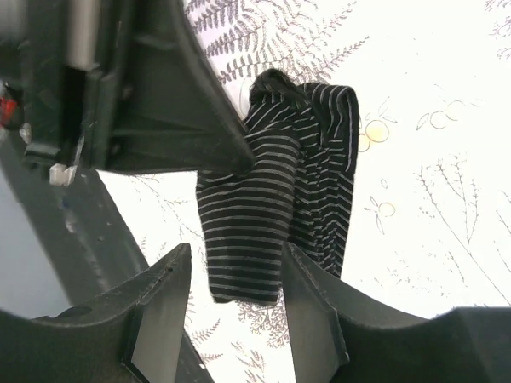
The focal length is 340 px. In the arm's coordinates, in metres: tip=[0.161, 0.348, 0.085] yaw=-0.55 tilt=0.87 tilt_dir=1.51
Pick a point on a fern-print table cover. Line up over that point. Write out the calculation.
Fern-print table cover: at (424, 63)
Spot straight below the gripper: (261, 239)
Error right in the picture: about 0.069 m
Error up in the picture: about 0.088 m
Picture right, in the arm's axes = (cos(yaw), sin(yaw)) = (cos(-0.55), sin(-0.55)) = (0.853, -0.523)
Picture up, in the arm's axes = (-sin(yaw), cos(yaw)) = (0.523, 0.853)
Move = error right * picture right + error up * picture up = 0.069 * (0.853, -0.523) + 0.088 * (0.523, 0.853) = (0.105, 0.039) m
Goal = tip + move = (0.161, 0.348) + (0.105, 0.039) = (0.266, 0.387) m
Length of the move = sqrt(0.105^2 + 0.039^2) = 0.112 m
Lined up before moving (within 0.02 m)? 0.112 >= 0.02, so no
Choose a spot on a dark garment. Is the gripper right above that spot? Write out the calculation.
Dark garment: at (294, 199)
Spot straight below the gripper: (261, 239)
Error right in the picture: about 0.008 m
Error up in the picture: about 0.018 m
Picture right, in the arm's axes = (cos(yaw), sin(yaw)) = (cos(-0.55), sin(-0.55)) = (0.853, -0.523)
Picture up, in the arm's axes = (-sin(yaw), cos(yaw)) = (0.523, 0.853)
Move = error right * picture right + error up * picture up = 0.008 * (0.853, -0.523) + 0.018 * (0.523, 0.853) = (0.016, 0.011) m
Goal = tip + move = (0.161, 0.348) + (0.016, 0.011) = (0.177, 0.359) m
Length of the move = sqrt(0.016^2 + 0.011^2) = 0.019 m
Lined up (within 0.02 m)? 0.019 < 0.02, so yes
